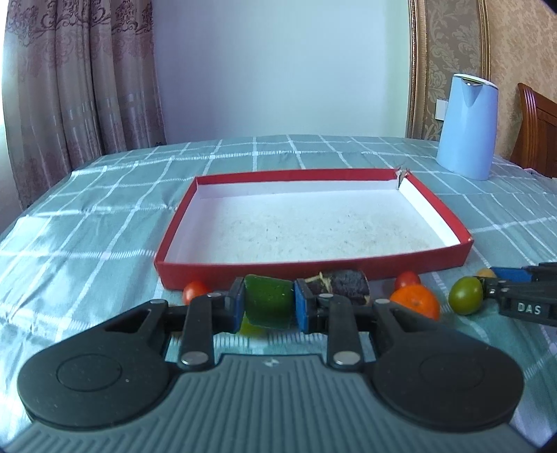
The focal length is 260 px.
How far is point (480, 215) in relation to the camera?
32.0cm

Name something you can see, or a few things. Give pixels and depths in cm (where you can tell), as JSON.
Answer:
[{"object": "shallow red tray", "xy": [348, 263], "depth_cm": 20.4}, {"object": "green chunk", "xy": [268, 302], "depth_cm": 13.8}, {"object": "teal checked tablecloth", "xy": [104, 223], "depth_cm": 32.3}, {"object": "small tomato", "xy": [195, 290]}, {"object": "green fruit", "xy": [465, 296], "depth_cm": 16.7}]

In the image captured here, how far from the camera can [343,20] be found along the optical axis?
0.86 m

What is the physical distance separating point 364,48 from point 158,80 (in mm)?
1034

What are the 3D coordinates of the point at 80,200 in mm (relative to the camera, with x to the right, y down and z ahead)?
(-360, -39, 391)

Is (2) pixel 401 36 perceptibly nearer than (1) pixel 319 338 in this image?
No

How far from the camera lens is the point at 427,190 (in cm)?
31.4

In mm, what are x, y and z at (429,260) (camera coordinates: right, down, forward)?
(149, 37, 213)

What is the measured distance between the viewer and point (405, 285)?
0.20m

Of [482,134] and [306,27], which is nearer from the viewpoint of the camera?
[482,134]

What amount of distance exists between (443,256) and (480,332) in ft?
0.28

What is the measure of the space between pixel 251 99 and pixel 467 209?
3.487 feet

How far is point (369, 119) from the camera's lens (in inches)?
42.40

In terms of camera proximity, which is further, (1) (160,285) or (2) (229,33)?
(2) (229,33)

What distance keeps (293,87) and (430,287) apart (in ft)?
3.60

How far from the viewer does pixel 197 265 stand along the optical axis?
20.3 centimetres

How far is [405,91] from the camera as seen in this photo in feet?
3.15

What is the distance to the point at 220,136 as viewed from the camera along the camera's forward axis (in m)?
1.26
